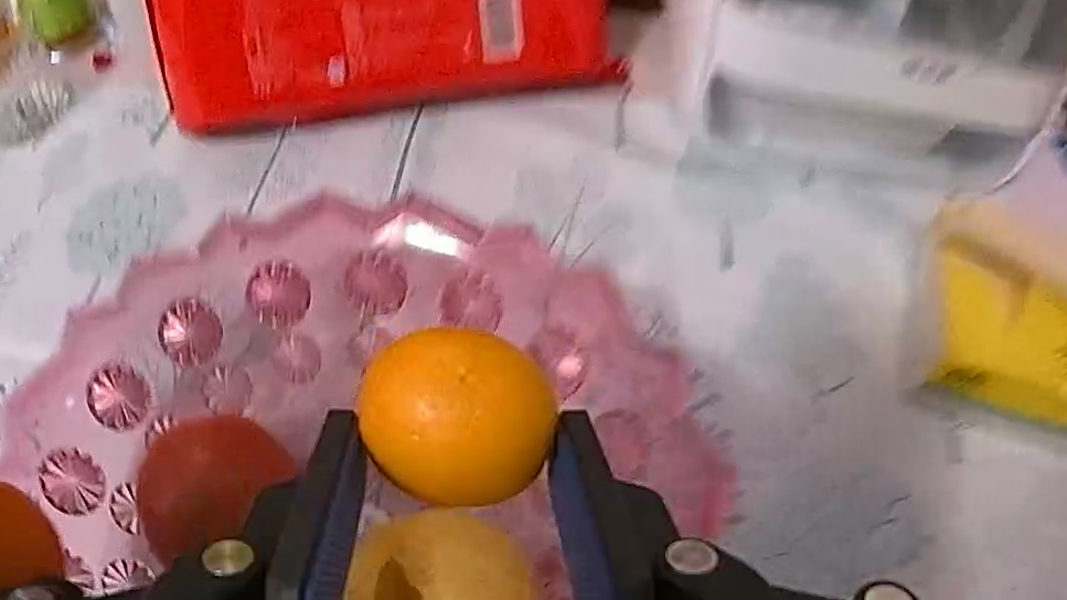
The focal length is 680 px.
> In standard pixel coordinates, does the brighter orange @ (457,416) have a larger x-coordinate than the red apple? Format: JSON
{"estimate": "yes"}
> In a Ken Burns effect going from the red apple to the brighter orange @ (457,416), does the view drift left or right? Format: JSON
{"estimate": "right"}
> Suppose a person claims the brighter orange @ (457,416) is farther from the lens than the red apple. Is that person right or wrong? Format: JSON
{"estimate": "wrong"}
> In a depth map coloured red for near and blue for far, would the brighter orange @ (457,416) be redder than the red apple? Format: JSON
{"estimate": "yes"}
